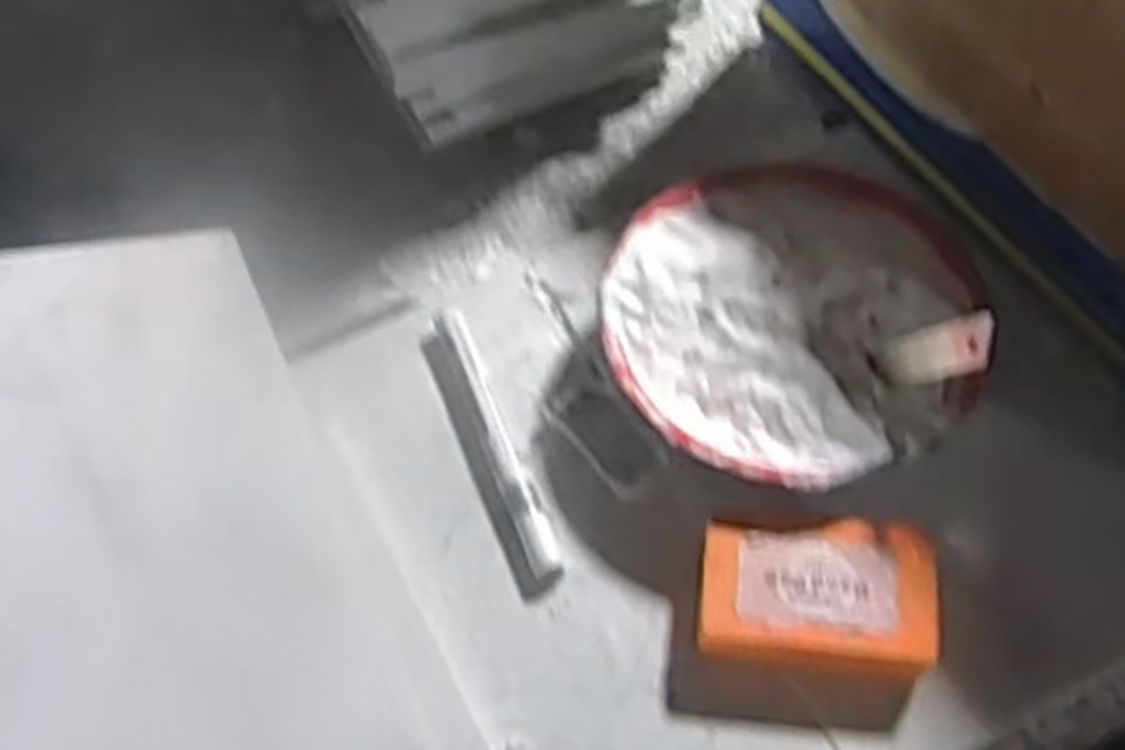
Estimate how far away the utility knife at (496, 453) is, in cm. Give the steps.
Edge pixels: (434, 319), (553, 591)
Actual size parallel to the image plane ≈ 13.6 cm
Size in the image = √((553 − 434)² + (591 − 319)²) = 297 px
Focal length ≈ 1250 px
Distance = focal length × actual size ÷ size in the image = 1250 × 13.6 ÷ 297 = 57.2 cm
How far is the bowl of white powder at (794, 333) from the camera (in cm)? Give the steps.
Edge pixels: (596, 330), (994, 330)
Actual size parallel to the image plane ≈ 18.1 cm
Size in the image = 994 − 596 = 398 px
Distance = focal length × actual size ÷ size in the image = 1250 × 18.1 ÷ 398 = 56.8 cm
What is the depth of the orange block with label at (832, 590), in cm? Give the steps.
Edge pixels: (699, 581), (940, 605)
Actual size parallel to the image plane ≈ 10.0 cm
Size in the image = √((940 − 699)² + (605 − 581)²) = 242 px
Distance = focal length × actual size ÷ size in the image = 1250 × 10.0 ÷ 242 = 51.7 cm
